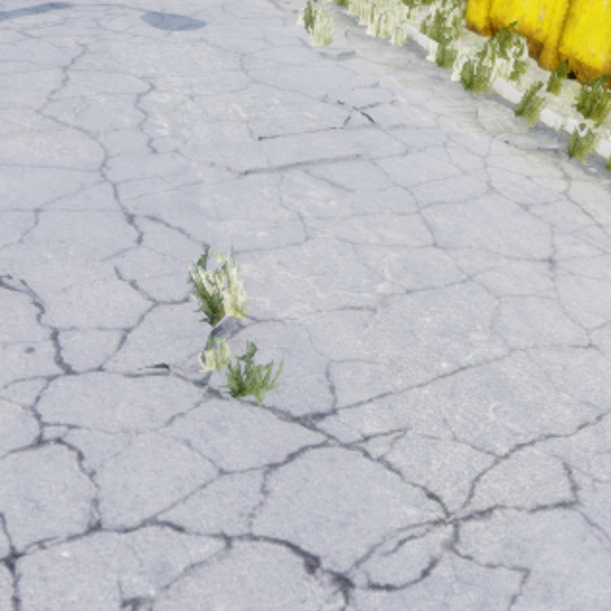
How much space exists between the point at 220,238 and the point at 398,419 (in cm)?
208

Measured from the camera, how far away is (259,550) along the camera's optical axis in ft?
8.50

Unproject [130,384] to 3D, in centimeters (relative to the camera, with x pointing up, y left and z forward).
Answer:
(-44, 91, 337)

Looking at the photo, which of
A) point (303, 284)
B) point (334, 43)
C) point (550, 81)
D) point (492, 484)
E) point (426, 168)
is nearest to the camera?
point (492, 484)

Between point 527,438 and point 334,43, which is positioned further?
point 334,43

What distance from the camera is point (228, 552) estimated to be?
258 centimetres

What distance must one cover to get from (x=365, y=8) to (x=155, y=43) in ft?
11.8

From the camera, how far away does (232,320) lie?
3766 mm

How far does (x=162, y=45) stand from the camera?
27.1 feet

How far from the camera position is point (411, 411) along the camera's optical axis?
3.32 metres

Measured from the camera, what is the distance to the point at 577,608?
2.41 m

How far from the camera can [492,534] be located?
8.83 feet

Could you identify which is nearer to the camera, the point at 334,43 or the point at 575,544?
the point at 575,544

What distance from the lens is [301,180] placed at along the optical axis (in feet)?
18.2

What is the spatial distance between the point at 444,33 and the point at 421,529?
7.84 meters

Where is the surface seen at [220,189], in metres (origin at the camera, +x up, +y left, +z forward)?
(0.91, 0.66, 5.26)

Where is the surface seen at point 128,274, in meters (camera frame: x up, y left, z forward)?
(0.17, 1.12, 4.19)

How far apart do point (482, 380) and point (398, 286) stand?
3.37 ft

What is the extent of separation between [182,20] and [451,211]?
584cm

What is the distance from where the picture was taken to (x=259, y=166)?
18.3ft

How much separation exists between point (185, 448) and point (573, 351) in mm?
2489

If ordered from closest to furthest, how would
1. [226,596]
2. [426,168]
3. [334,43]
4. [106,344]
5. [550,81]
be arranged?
[226,596] → [106,344] → [426,168] → [550,81] → [334,43]

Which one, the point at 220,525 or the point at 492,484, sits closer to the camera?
the point at 220,525
